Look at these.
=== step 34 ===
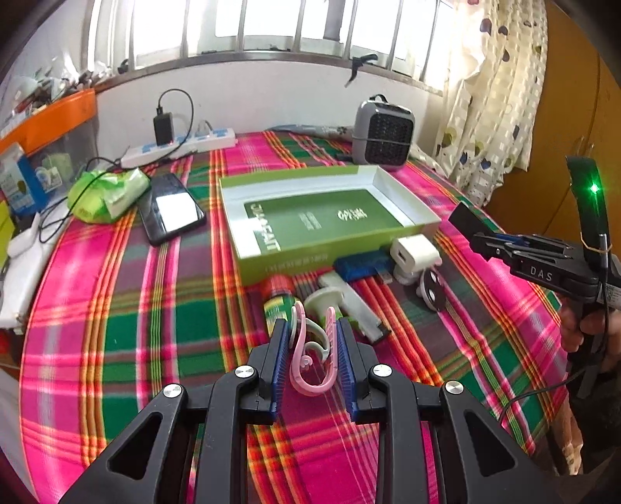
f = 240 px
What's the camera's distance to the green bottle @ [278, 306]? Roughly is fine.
Roughly 159 mm.
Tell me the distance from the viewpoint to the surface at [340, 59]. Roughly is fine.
Roughly 446 mm.
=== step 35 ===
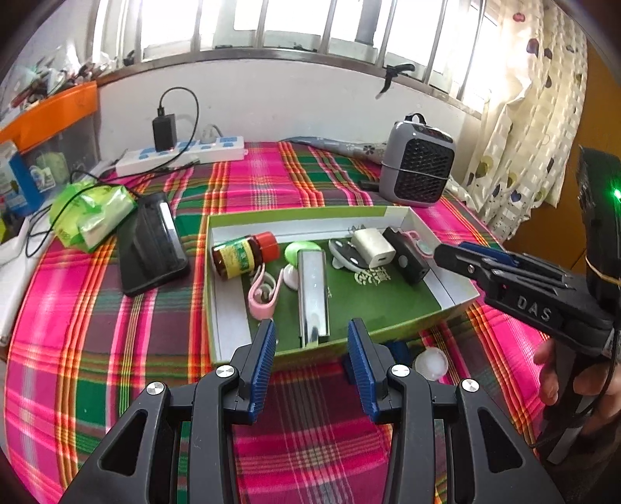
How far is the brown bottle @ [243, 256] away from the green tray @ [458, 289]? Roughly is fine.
Roughly 216 mm.
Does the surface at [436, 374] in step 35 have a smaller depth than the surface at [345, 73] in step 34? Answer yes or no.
Yes.
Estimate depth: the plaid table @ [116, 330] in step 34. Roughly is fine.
Roughly 151 mm.
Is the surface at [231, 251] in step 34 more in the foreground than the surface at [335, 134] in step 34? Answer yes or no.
Yes.
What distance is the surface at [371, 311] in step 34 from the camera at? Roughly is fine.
Roughly 188 mm.
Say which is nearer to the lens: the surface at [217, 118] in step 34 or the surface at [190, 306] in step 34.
The surface at [190, 306] in step 34.
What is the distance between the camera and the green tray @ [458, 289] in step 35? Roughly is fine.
Roughly 217 mm.
